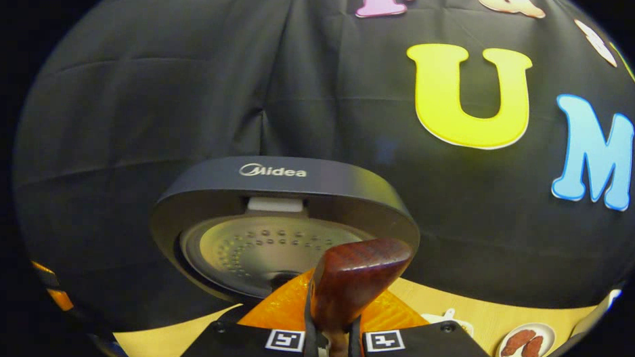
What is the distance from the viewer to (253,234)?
153 millimetres

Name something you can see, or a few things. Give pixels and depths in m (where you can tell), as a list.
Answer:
- raised lid (284, 223): 0.141 m
- small plate (524, 345)

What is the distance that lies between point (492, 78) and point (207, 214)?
0.620m

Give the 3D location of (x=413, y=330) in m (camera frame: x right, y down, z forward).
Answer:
(0.036, 0.067, 0.058)

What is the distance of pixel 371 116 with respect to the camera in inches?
23.02

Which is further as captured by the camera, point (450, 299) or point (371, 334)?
point (450, 299)

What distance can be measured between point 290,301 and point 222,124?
887mm

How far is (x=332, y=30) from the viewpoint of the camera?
61.3 centimetres

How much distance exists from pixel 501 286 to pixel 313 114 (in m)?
0.837

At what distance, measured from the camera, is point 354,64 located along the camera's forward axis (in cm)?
60.0

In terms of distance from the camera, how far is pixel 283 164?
0.116 metres

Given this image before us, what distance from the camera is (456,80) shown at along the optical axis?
413 millimetres

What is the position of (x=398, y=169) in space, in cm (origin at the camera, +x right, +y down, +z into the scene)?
(21.8, -2.8, 56.0)

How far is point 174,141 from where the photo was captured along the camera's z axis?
0.771 metres

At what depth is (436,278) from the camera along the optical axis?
0.505 meters

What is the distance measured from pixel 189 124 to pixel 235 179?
92.6 centimetres

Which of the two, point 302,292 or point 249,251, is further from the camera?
point 249,251

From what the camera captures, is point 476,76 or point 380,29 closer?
point 476,76
